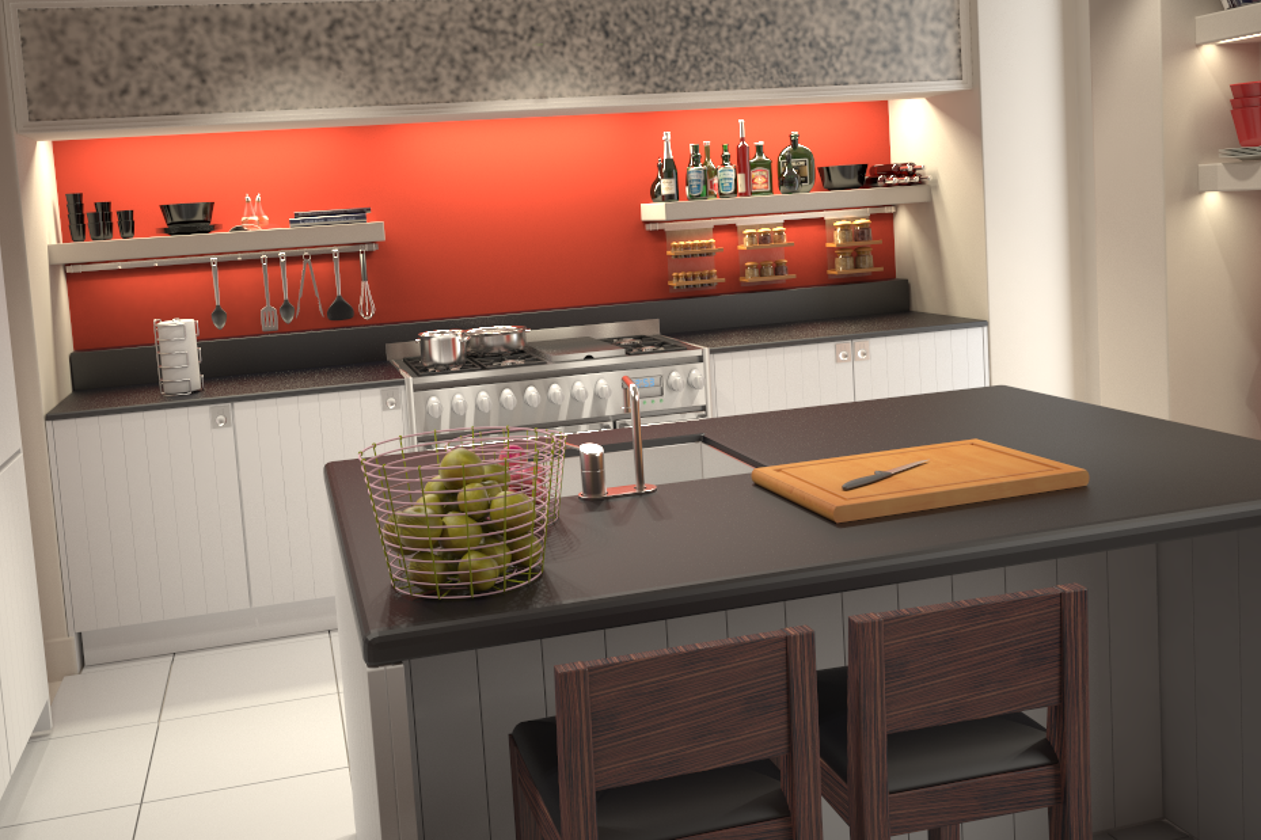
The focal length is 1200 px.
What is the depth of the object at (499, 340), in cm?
546.9
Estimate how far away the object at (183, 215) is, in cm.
525.6
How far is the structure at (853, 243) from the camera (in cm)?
612.6
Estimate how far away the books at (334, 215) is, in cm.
537.6
